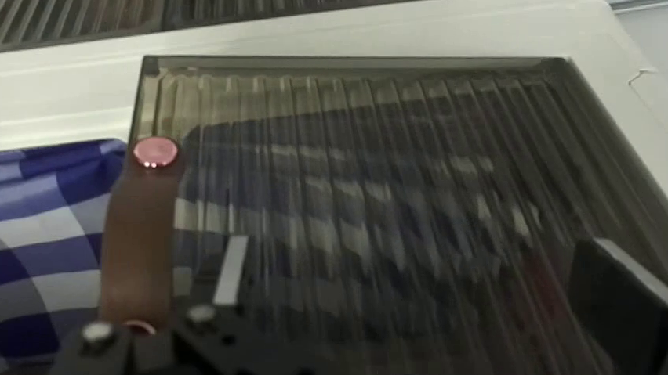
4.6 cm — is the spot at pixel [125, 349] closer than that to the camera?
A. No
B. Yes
A
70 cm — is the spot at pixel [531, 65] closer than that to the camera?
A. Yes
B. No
A
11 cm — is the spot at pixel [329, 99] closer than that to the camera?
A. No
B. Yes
A
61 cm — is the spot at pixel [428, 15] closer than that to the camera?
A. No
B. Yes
B
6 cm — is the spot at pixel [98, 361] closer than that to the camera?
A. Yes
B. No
B
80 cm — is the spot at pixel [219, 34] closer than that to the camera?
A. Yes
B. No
A
